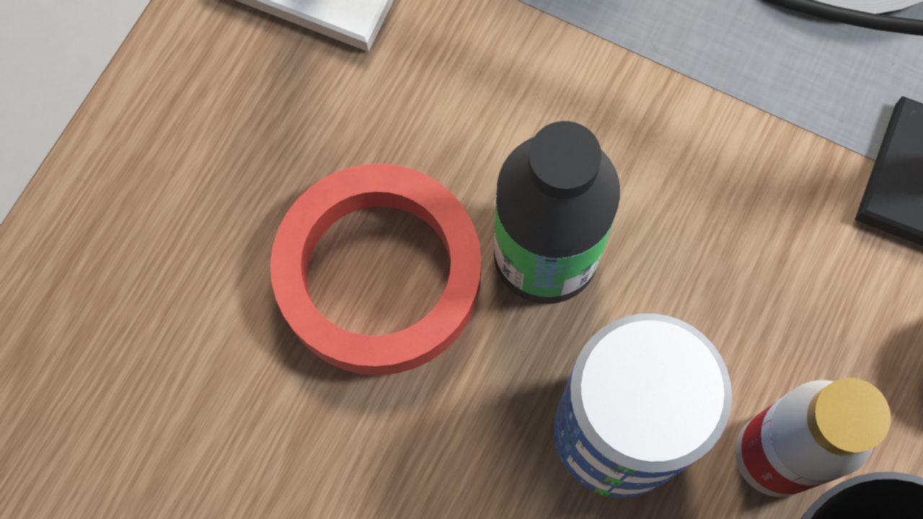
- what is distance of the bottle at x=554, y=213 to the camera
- ~51.6 centimetres
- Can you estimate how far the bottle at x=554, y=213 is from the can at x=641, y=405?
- ~9.0 centimetres
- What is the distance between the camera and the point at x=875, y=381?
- ~61.4 centimetres
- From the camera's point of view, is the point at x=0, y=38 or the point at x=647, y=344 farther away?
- the point at x=0, y=38
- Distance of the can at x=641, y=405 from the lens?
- ~48.9 centimetres
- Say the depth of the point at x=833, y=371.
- ~61.5 centimetres
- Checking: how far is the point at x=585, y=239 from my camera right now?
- ~53.0 centimetres
